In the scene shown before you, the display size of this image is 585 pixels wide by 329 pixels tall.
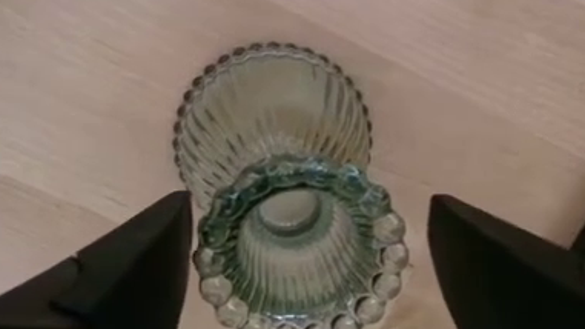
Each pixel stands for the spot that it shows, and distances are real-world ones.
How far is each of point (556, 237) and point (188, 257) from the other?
0.521ft

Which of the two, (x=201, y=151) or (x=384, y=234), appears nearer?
(x=384, y=234)

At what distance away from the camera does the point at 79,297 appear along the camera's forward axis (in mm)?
62

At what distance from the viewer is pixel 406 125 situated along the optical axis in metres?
0.180

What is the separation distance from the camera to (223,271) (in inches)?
3.71

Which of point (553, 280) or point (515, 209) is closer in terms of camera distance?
point (553, 280)

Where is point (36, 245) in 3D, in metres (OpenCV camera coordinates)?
(-0.093, 0.029, 0.179)

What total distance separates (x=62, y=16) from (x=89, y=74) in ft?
0.068

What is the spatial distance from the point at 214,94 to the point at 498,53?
10.0 cm

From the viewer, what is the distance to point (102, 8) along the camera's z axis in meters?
0.159

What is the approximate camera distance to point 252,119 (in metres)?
0.149

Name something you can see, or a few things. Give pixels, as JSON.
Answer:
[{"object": "pale green ribbed glass holder", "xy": [283, 226]}]

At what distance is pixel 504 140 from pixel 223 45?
0.353 ft

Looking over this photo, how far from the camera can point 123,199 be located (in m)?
0.177

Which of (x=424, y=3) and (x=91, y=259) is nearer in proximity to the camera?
(x=91, y=259)

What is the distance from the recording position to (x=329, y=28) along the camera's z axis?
0.168 metres

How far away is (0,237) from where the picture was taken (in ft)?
0.579

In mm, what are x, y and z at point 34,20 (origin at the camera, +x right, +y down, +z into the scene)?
(-85, -47, 158)
